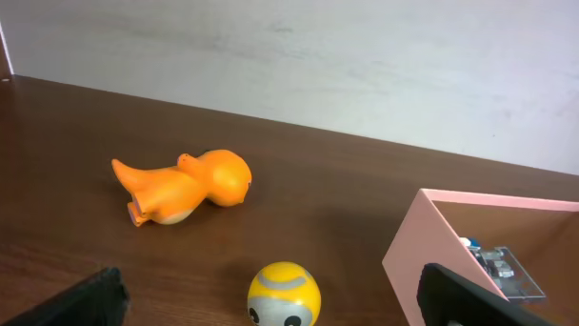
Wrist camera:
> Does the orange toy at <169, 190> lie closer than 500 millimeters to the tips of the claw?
Yes
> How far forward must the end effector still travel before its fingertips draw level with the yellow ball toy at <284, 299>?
That'd be 9.1 centimeters.
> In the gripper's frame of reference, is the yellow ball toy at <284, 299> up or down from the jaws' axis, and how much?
You'd move 11.0 centimeters down.
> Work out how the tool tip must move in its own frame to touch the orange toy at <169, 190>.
Go 10.4 centimeters left, 7.8 centimeters down and 19.6 centimeters forward.
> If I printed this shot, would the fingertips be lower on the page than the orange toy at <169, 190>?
Yes.
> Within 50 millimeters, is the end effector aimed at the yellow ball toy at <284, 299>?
No
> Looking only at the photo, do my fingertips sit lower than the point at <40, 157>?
Yes.
